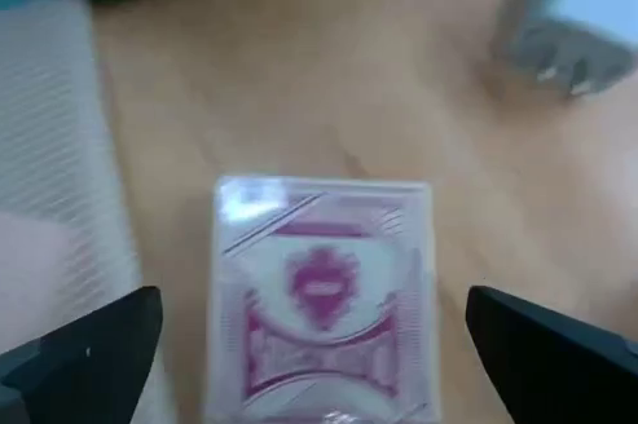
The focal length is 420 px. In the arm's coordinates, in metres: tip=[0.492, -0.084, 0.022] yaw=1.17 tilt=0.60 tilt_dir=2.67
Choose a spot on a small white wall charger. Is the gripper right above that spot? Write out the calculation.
Small white wall charger: pixel (572, 40)
Going straight down, the gripper lands at: (306, 311)
Gap right in the image ≈ 0.092 m
Gap up in the image ≈ 0.093 m
Image right, in the arm's axes = (cos(yaw), sin(yaw)) = (cos(1.17), sin(1.17)) = (0.390, 0.921)
Image up, in the arm's axes = (-sin(yaw), cos(yaw)) = (-0.921, 0.390)
Move = gap right × image right + gap up × image up = 0.092 × (0.390, 0.921) + 0.093 × (-0.921, 0.390) = (-0.050, 0.121) m
New position = tip + move = (0.492, -0.084) + (-0.050, 0.121) = (0.442, 0.037) m
Length of the move = √((-0.050)² + 0.121²) = 0.131 m
Lined up (within 0.02 m)? 0.131 ≥ 0.02, so no
